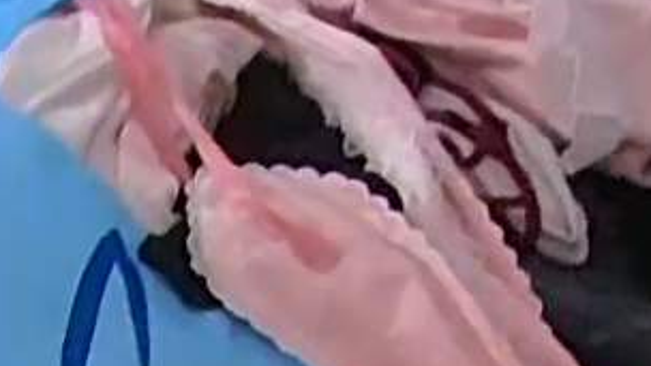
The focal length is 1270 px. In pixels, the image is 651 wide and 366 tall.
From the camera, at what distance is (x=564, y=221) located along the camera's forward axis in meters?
0.78

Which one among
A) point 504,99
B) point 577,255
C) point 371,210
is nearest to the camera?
point 371,210

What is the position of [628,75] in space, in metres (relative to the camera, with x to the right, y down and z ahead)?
(0.203, -0.072, 0.867)

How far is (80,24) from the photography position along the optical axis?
0.70 m

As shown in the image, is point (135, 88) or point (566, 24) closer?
point (135, 88)

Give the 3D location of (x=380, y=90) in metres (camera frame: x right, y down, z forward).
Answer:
(0.030, -0.051, 0.709)

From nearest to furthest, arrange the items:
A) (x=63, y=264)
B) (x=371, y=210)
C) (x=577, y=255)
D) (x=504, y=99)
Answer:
1. (x=63, y=264)
2. (x=371, y=210)
3. (x=577, y=255)
4. (x=504, y=99)

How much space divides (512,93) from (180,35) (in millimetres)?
253

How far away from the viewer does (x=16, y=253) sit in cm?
56.3

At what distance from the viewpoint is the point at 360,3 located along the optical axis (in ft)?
2.83

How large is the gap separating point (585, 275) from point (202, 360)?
0.994ft

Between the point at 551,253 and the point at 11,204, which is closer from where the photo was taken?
the point at 11,204

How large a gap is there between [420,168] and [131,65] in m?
0.16

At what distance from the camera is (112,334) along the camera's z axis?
55.3cm

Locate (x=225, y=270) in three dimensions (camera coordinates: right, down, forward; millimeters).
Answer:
(-45, 40, 578)

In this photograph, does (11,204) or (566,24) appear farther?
(566,24)

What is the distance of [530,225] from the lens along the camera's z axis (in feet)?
2.56

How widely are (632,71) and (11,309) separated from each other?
1.582 ft

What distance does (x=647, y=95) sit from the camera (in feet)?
2.87

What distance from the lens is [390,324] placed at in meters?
0.59

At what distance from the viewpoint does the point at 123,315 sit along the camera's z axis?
558 millimetres

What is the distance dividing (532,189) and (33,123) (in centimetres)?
32.6
